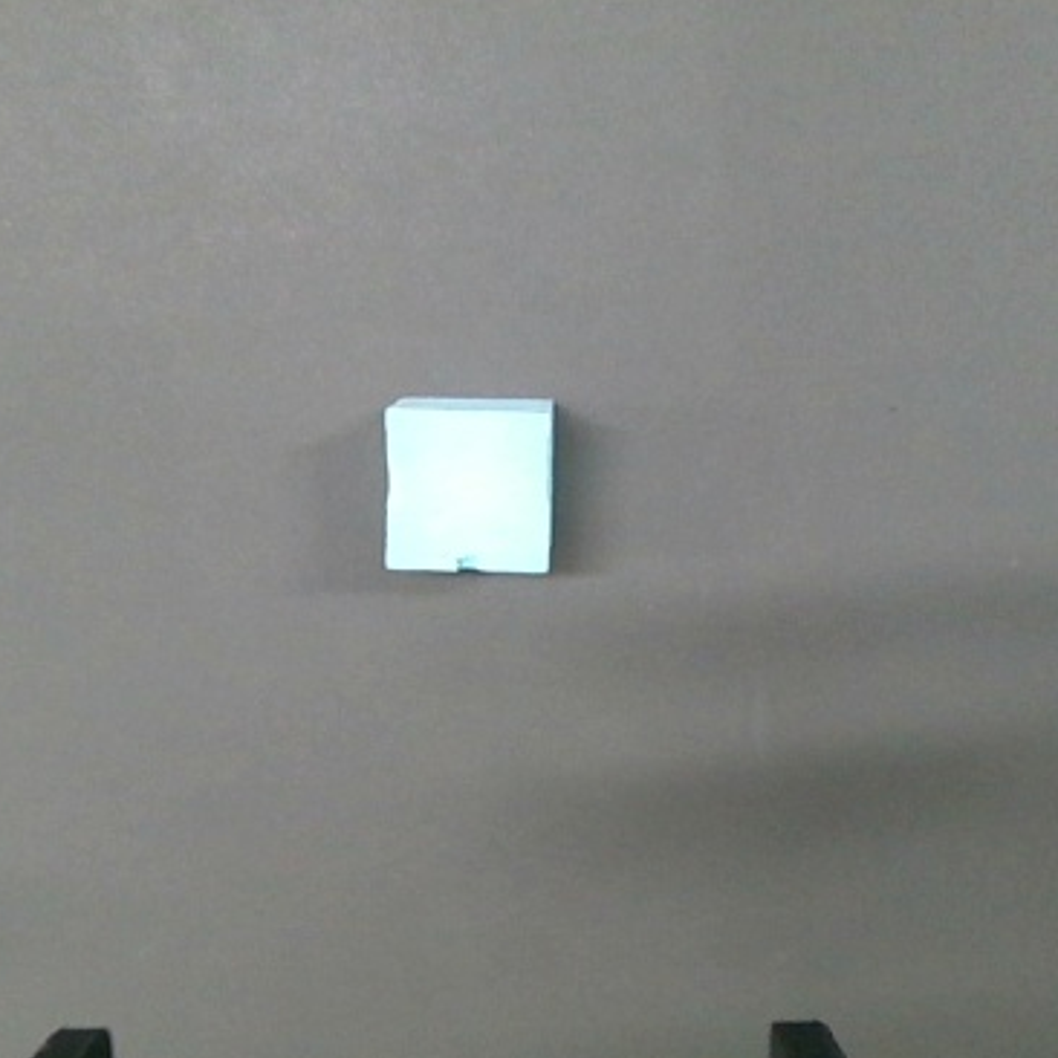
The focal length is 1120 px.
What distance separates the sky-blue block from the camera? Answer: around 41.2 cm
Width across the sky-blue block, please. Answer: around 6.0 cm
